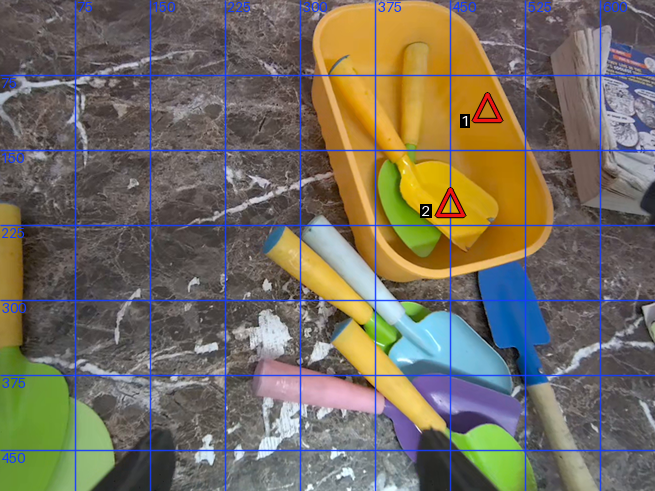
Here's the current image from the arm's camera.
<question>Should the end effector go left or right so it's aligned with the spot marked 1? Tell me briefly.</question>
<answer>Right!</answer>
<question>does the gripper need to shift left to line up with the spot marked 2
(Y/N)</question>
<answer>N</answer>
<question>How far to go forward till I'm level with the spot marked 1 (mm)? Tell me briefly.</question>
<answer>273 millimeters.</answer>
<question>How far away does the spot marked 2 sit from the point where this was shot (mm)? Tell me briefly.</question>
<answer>310 millimeters or so.</answer>
